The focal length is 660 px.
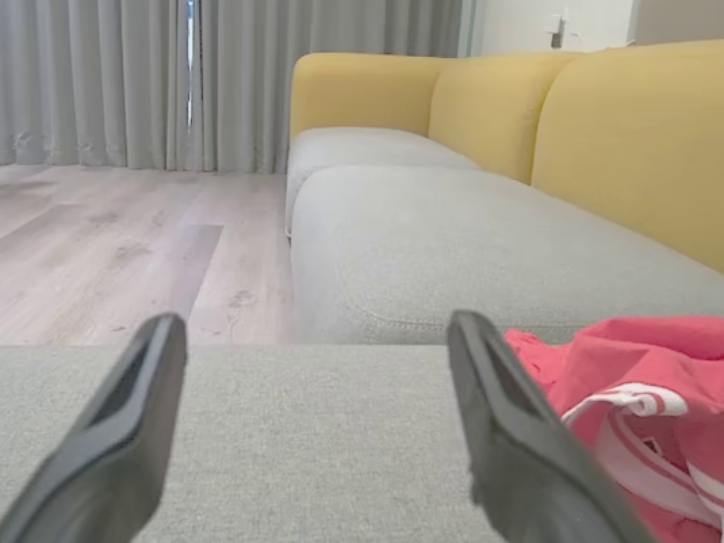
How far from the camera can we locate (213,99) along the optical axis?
3.625 m

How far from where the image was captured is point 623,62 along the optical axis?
141.3cm

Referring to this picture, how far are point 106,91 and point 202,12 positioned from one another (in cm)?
67.5

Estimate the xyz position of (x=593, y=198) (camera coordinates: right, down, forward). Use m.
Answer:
(0.487, -0.154, 1.437)

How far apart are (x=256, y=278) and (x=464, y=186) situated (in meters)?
0.752

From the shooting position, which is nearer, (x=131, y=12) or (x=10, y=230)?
(x=10, y=230)

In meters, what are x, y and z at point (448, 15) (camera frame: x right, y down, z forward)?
(0.472, -1.404, 3.689)

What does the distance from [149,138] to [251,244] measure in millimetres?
1716

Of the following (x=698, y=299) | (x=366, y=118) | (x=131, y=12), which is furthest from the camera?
(x=131, y=12)

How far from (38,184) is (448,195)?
2.417 m

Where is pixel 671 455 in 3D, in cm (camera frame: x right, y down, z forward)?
(12.7, 7.6, 27.9)

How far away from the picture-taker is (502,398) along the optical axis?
8.8 centimetres

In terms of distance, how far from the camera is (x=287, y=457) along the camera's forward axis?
13.83 inches

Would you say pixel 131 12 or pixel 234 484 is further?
pixel 131 12

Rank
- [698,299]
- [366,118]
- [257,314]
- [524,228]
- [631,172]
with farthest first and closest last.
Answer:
1. [366,118]
2. [257,314]
3. [631,172]
4. [524,228]
5. [698,299]

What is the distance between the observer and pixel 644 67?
131.7 centimetres

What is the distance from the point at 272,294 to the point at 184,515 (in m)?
1.483

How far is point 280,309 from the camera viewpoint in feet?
5.511

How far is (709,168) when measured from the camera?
3.493 ft

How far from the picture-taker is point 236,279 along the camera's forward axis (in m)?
1.868

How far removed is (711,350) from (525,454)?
0.361 meters

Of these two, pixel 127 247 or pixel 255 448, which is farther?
pixel 127 247

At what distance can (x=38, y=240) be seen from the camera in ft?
6.911
